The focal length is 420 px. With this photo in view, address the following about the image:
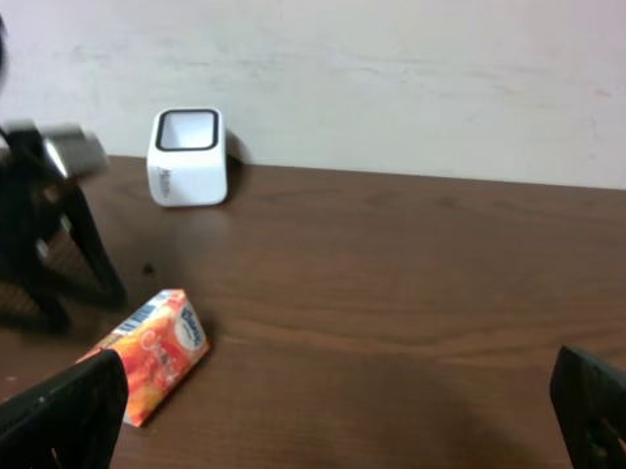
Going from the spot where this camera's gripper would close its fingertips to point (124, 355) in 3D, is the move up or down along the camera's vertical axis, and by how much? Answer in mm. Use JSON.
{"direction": "down", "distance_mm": 35}

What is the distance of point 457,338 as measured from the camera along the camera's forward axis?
1.090ft

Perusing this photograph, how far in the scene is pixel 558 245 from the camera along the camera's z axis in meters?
0.443

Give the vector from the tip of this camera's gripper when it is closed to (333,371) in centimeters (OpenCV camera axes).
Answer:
(1.1, 6.5, 21.0)

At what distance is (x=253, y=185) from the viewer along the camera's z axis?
56.4 cm

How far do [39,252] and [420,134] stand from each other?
458mm

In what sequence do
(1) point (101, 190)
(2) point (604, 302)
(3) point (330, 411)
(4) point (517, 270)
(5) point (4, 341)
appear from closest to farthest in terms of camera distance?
1. (3) point (330, 411)
2. (5) point (4, 341)
3. (2) point (604, 302)
4. (4) point (517, 270)
5. (1) point (101, 190)

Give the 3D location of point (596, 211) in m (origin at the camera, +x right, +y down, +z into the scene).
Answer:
(0.354, -0.028, 0.507)

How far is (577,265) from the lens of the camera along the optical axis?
0.413 m

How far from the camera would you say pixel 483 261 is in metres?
0.420

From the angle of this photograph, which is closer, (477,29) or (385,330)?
(385,330)

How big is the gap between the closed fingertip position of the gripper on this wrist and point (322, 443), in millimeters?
188

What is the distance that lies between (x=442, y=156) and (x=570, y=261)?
217 mm

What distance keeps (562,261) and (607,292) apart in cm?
5.3

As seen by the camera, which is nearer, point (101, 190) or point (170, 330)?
point (170, 330)

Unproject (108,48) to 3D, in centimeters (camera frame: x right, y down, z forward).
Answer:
(-27.0, -24.6, 56.8)

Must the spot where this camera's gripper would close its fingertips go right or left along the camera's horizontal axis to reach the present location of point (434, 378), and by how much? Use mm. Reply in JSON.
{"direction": "right", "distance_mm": 83}

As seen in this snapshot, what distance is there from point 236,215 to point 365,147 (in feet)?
0.675

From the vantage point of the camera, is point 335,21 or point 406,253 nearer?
point 406,253

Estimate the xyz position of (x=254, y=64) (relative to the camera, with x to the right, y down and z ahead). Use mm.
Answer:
(-74, -220, 548)

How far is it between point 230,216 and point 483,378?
0.317 metres

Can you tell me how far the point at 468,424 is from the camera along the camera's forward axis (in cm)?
26.8

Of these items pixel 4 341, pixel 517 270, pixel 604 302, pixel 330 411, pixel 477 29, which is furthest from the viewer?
pixel 477 29

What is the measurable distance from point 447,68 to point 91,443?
1.751 feet

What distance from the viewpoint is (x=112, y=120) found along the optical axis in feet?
2.036

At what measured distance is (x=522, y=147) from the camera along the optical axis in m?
0.543

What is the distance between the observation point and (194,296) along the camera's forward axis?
375 mm
